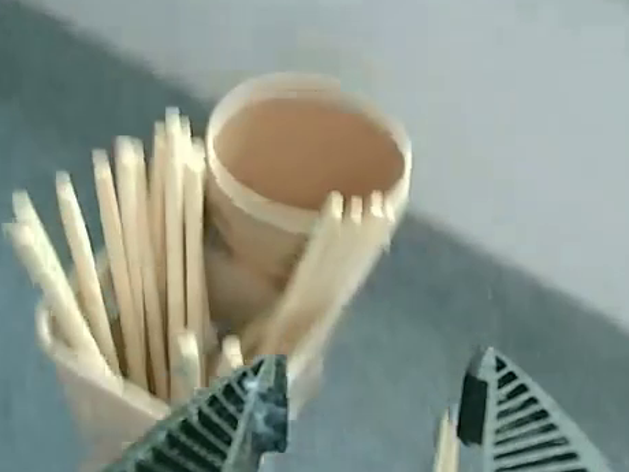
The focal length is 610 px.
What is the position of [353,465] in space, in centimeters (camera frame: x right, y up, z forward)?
(2.2, -13.1, 35.0)

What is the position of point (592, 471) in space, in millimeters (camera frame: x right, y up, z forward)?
(39, -33, 86)

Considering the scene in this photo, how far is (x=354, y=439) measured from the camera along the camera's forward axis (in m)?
0.36

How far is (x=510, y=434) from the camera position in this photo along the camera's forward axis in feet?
0.31

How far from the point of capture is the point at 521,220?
17.41 inches

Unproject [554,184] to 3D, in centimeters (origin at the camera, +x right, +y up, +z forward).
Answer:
(16.2, 3.5, 41.4)

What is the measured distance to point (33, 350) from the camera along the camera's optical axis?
0.37m

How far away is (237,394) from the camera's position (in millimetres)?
110

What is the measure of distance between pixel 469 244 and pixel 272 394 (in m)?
0.39

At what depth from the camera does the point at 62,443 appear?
0.33 metres

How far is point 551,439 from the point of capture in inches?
3.63

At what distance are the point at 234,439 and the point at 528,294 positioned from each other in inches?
15.88

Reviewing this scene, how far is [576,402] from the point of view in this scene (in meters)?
0.41

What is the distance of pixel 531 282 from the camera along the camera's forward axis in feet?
1.52
